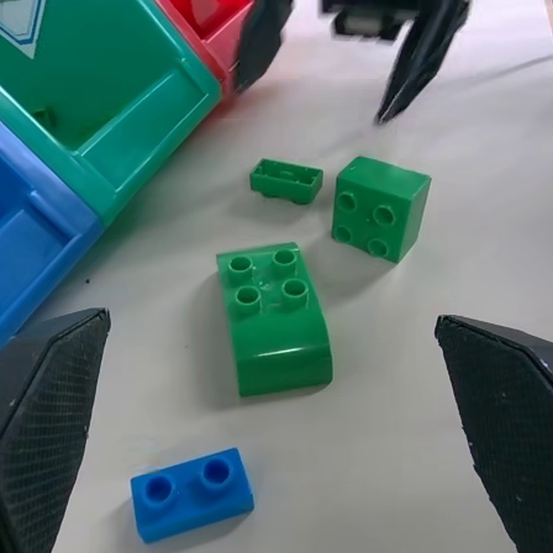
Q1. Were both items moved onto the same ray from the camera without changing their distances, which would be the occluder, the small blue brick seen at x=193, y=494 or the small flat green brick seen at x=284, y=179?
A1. the small blue brick

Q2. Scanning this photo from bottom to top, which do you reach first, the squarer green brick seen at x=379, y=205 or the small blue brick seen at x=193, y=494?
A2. the small blue brick

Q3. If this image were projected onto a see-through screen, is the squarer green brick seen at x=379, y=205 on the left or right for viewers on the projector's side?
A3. right

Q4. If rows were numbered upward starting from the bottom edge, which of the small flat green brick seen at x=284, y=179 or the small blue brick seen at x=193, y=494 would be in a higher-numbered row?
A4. the small flat green brick

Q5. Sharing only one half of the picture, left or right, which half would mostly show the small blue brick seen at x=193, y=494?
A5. left

